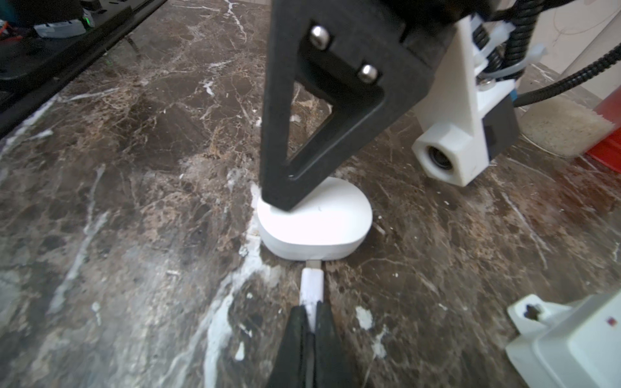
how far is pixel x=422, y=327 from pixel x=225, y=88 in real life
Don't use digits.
Twenty-three centimetres
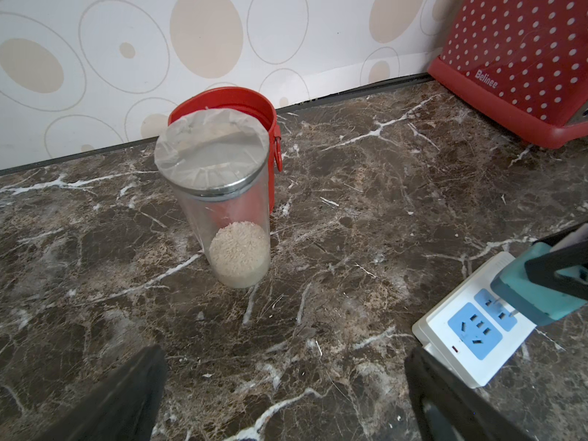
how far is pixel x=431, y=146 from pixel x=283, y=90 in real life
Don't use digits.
Twenty-seven centimetres
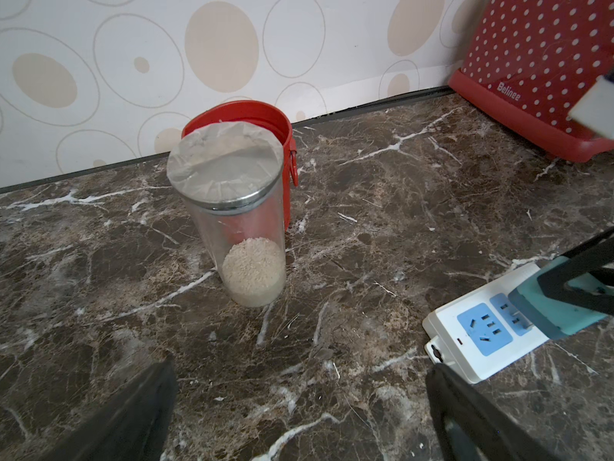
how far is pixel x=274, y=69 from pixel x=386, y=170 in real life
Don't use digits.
Twenty-four centimetres
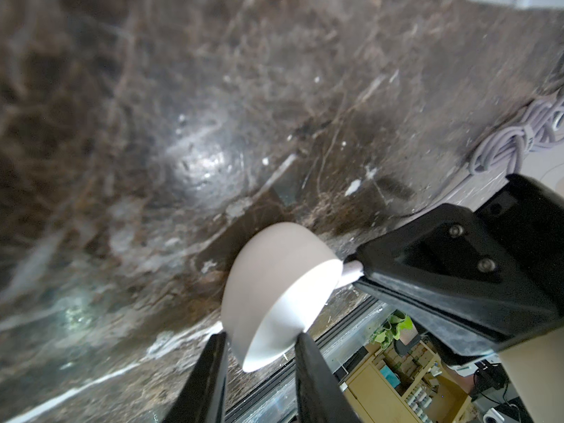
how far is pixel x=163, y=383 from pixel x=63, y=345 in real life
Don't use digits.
Six centimetres
